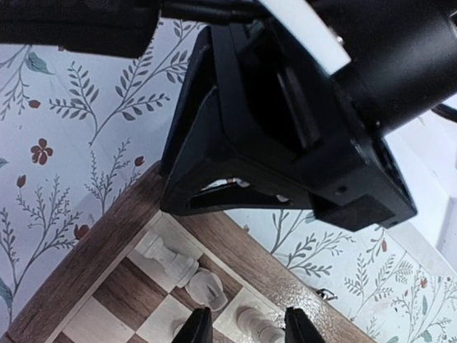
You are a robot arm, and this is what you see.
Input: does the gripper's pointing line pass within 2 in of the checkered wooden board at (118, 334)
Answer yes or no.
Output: No
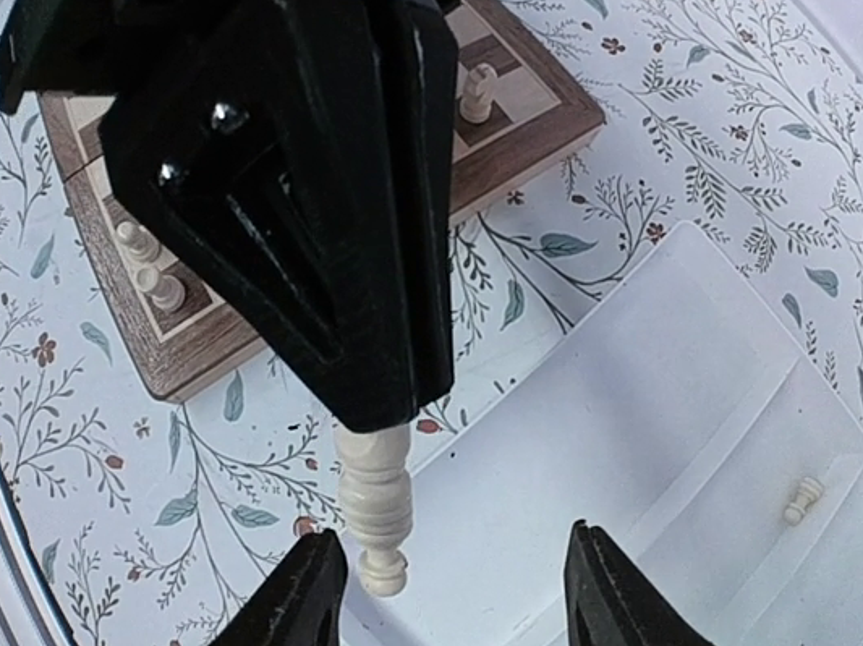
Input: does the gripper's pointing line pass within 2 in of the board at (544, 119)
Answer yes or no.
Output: No
